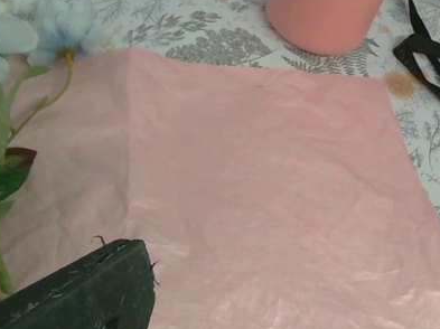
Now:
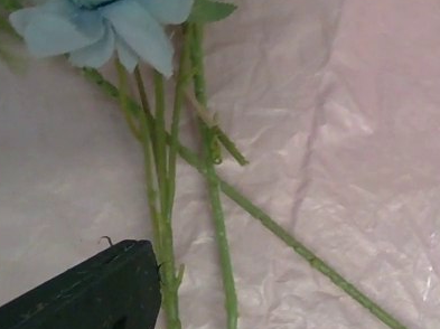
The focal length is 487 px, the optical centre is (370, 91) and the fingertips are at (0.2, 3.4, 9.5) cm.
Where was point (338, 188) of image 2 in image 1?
[166, 312]
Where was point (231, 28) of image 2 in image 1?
[27, 219]
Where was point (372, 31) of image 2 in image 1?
[164, 172]
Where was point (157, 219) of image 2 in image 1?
out of view
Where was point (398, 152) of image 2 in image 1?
[215, 260]
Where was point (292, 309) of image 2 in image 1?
out of view
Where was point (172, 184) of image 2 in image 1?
out of view
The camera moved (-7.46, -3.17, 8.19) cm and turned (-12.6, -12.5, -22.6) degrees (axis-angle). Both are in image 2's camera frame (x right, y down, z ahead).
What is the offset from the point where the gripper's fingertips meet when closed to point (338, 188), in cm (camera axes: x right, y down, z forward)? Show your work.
In image 1: (166, 312)
Lens distortion: small
Corrected for the turn = (166, 312) rotated by (12.6, 12.5, 22.6) degrees = (247, 122)
Shift in x = 247 − 338 = -91 px
Pixels from centre = 247 − 370 = -123 px
Depth = (focal length × move right − pixels from centre × move ahead) / shift = (487 × (-7.46) − (-123) × 8.19) / (-91) = (-3633.02 − (-1007.37)) / (-91) = -2625.65 / (-91) = 28.9 cm
Right of the camera = (x − centre x) × depth / focal length = (338 − 370) × 28.9 / 487 = -1.9 cm
Down from the camera = (y − centre y) × depth / focal length = (188 − 91) × 28.9 / 487 = 5.8 cm
From the fingertips = (right, down, depth) − fingertips = (-1.9, 5.8, 28.9) − (0.2, 3.4, 9.5) = (-2.1, 2.4, 19.4) cm
Is that point where the fingertips would close? no
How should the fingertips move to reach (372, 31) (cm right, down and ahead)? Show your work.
In image 1: (164, 172)
Lens distortion: small
Corrected for the turn = (164, 172) rotated by (12.6, 12.5, 22.6) degrees = (284, 5)
Shift in x = 284 − 372 = -88 px
Pixels from centre = 284 − 370 = -86 px
Depth = (focal length × move right − pixels from centre × move ahead) / shift = (487 × (-7.46) − (-86) × 8.19) / (-88) = (-3633.02 − (-704.34)) / (-88) = -2928.68 / (-88) = 33.3 cm
Right of the camera = (x − centre x) × depth / focal length = (372 − 370) × 33.3 / 487 = 0.1 cm
Down from the camera = (y − centre y) × depth / focal length = (31 − 91) × 33.3 / 487 = -4.1 cm
From the fingertips = (right, down, depth) − fingertips = (0.1, -4.1, 33.3) − (0.2, 3.4, 9.5) = (-0.1, -7.5, 23.8) cm
Is that point where the fingertips would close? no
